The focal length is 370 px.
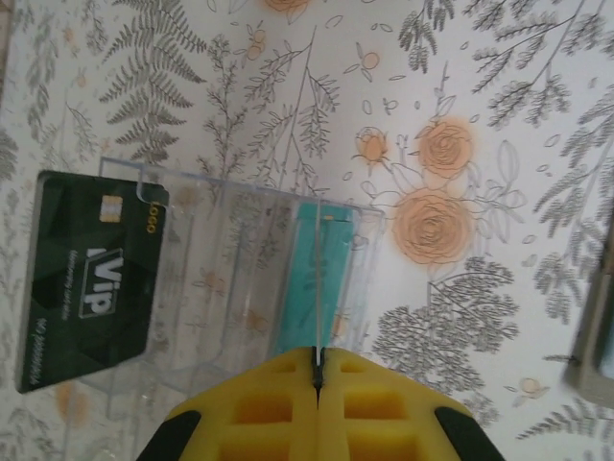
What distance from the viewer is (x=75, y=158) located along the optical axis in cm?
30.4

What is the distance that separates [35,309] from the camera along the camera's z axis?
141 millimetres

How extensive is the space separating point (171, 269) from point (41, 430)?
21.6 cm

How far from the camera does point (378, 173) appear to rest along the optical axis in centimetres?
20.8

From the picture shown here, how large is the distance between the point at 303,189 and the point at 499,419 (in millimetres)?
161

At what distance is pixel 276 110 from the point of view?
9.12 inches

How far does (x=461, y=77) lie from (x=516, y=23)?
0.033 m

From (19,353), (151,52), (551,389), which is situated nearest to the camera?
(19,353)

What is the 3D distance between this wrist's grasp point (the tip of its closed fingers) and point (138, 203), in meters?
0.117

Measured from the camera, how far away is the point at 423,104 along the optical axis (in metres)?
0.198

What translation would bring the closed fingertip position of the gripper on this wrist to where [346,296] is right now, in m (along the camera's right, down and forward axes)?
(0.019, 0.003, 0.124)

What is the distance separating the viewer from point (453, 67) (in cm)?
19.2

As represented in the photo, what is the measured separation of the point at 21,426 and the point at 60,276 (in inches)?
12.04

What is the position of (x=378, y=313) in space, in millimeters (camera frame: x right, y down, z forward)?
(38, 46, 211)

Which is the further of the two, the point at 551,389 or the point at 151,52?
the point at 151,52

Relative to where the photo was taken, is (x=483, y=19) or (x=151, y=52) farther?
(x=151, y=52)

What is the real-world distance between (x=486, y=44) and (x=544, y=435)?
195 mm

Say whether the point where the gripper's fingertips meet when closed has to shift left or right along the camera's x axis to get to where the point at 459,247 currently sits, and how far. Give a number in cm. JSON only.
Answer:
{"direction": "right", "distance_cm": 7.5}

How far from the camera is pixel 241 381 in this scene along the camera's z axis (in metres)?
0.073

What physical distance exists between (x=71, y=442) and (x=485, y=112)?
399 millimetres

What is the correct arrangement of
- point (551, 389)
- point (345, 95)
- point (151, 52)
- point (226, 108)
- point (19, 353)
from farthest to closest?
1. point (151, 52)
2. point (226, 108)
3. point (345, 95)
4. point (551, 389)
5. point (19, 353)

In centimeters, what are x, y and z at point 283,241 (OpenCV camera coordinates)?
(-1.7, 0.6, 23.2)

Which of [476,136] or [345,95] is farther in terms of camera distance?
[345,95]

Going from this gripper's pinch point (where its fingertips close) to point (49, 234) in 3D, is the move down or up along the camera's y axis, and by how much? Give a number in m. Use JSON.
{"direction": "up", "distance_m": 0.033}

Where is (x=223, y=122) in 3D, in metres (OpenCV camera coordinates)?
(-0.058, -0.072, 0.247)

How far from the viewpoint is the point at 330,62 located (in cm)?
21.7

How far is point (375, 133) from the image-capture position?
208mm
